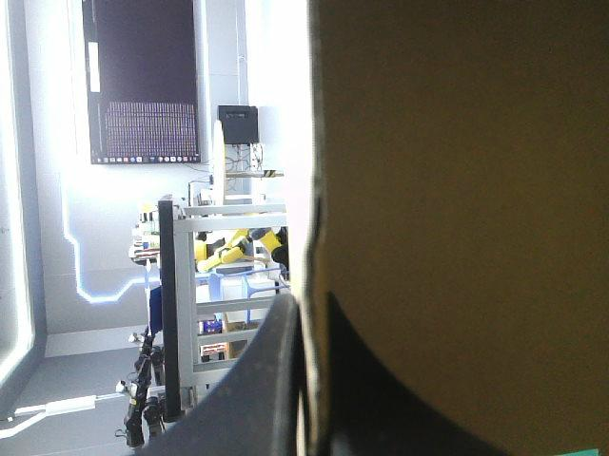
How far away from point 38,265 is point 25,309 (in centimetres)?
58.4

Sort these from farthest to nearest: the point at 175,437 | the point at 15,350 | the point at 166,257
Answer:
the point at 15,350, the point at 166,257, the point at 175,437

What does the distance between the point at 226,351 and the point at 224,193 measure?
125.0cm

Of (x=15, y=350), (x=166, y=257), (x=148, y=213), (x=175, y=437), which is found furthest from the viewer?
(x=15, y=350)

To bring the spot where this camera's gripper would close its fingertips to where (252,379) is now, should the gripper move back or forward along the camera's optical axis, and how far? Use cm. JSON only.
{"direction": "back", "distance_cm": 4.1}

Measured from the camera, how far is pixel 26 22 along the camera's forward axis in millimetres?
5733

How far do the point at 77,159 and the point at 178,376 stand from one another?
504.2 centimetres

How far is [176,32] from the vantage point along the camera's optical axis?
20.016ft

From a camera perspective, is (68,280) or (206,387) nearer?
(206,387)

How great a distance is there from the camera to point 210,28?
6.20m

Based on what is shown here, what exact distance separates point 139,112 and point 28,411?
4.61 meters

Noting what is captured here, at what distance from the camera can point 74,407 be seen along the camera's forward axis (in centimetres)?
209.5

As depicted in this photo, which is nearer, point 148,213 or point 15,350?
point 148,213

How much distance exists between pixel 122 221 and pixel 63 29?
96.86 inches

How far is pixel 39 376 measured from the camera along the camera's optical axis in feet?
18.27

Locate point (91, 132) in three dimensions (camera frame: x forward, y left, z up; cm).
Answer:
(597.6, 263.2, 91.4)

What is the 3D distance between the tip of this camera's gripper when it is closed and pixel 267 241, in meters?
3.53

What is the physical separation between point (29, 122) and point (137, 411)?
508.1cm

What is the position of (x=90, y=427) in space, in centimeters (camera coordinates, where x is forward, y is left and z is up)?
(414.6, 182.9, -194.4)

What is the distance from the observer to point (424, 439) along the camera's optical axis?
0.197 feet

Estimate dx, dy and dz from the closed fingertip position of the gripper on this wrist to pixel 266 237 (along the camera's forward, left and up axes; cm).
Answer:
(349.7, 26.2, -21.8)

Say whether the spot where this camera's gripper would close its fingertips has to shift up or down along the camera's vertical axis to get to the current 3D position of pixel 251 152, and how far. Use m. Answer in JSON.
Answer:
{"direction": "up", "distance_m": 0.741}

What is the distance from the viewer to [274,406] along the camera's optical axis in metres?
0.07

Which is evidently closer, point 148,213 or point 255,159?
point 148,213

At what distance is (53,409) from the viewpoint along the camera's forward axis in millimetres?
2068

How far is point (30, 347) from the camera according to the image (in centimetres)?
564.1

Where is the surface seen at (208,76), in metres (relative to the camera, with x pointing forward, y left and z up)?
(6.243, 1.215, 1.703)
